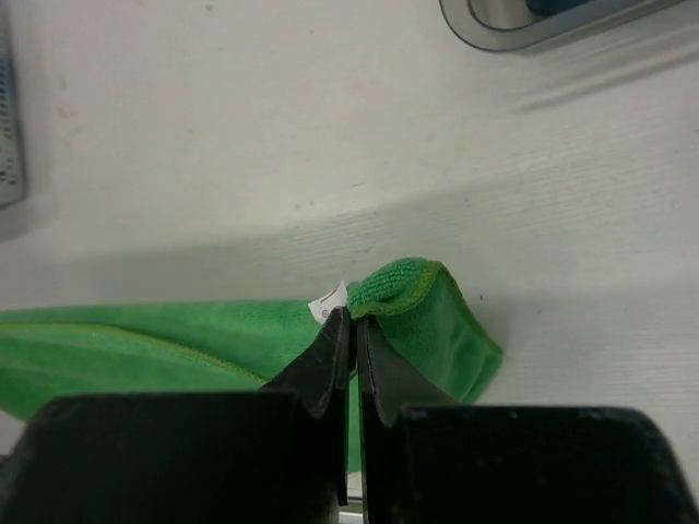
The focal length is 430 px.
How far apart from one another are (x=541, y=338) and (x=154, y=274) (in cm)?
41.9

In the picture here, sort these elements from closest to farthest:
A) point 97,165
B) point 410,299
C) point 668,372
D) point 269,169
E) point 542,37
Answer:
point 410,299, point 542,37, point 668,372, point 269,169, point 97,165

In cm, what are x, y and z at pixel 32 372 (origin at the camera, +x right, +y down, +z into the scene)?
(-25.4, 8.1, 33.1)

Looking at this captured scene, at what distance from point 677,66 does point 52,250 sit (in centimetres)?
71.1

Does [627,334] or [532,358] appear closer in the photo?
[627,334]

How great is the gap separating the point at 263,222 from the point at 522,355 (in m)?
0.27

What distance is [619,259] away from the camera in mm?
295

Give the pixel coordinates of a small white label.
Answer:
(329, 298)

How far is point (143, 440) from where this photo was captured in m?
0.03

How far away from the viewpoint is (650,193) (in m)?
0.28

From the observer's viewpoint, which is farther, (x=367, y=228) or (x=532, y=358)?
(x=367, y=228)

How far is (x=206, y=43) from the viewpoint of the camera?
0.45 metres

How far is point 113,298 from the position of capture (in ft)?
1.76

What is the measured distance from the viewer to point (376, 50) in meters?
0.37

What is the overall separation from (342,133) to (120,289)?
348 mm

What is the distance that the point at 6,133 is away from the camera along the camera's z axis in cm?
56.5

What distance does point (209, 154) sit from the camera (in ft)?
1.49

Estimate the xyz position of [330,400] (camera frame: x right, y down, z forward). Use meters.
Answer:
(-0.005, 0.022, 0.073)
